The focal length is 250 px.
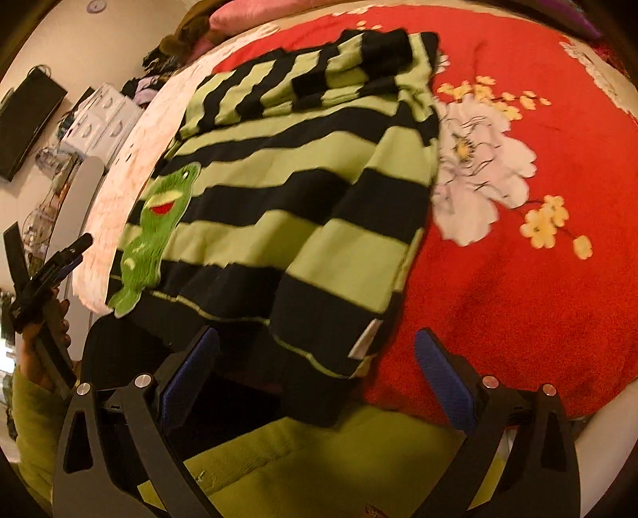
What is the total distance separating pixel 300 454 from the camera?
0.454ft

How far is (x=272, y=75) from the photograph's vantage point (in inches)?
11.32

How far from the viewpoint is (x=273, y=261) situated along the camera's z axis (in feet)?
0.551

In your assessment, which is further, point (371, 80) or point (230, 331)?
point (371, 80)

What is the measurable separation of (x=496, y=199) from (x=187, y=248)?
276 millimetres

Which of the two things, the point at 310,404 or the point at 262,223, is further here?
the point at 262,223

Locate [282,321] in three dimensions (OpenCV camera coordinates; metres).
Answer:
(-0.022, 0.039, 0.156)

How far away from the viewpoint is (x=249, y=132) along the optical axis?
269mm

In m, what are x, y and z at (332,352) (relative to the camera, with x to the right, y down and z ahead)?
(0.009, 0.053, 0.137)

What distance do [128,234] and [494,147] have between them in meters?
0.456

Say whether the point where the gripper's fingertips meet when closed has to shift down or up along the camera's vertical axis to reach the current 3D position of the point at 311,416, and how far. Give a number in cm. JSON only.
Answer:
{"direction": "down", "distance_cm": 6.6}

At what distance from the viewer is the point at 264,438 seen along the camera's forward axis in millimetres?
148

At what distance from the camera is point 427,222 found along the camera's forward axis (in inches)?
5.76

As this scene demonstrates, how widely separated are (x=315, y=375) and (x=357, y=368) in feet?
0.089

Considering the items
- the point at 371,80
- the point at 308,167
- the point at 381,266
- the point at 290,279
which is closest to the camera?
the point at 381,266

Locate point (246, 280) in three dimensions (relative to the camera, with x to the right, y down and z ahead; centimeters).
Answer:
(-4.8, 1.3, 16.3)

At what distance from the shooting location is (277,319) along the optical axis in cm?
15.8

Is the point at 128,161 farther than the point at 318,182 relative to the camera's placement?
Yes

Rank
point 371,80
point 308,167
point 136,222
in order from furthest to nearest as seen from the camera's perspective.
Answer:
point 136,222, point 371,80, point 308,167

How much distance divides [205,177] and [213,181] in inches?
0.86

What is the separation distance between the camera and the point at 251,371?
163 millimetres

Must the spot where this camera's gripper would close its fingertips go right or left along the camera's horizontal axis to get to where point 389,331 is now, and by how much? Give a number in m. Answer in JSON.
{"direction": "right", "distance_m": 0.043}

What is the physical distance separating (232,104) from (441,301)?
34.5 cm

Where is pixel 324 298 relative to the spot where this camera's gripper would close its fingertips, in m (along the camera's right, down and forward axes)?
(0.003, -0.015, 0.018)

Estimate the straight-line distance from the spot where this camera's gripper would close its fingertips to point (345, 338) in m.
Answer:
0.019

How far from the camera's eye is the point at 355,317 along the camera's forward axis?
13.8 centimetres

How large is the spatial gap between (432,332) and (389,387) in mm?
72
